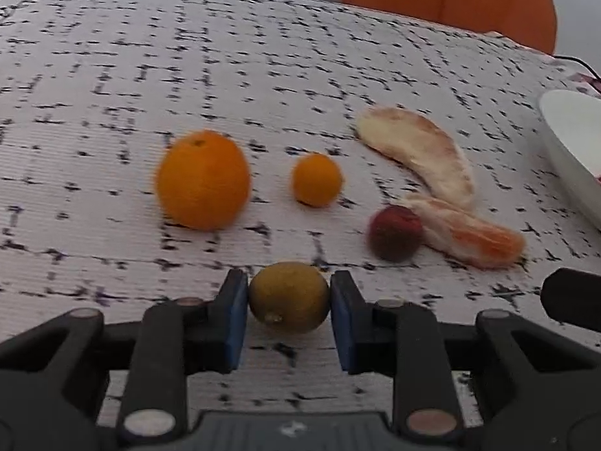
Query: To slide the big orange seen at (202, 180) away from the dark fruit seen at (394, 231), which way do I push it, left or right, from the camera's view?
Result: left
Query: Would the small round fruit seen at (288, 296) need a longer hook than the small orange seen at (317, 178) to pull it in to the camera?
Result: no
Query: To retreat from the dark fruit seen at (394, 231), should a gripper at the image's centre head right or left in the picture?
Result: left
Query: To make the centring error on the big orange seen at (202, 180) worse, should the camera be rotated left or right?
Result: right
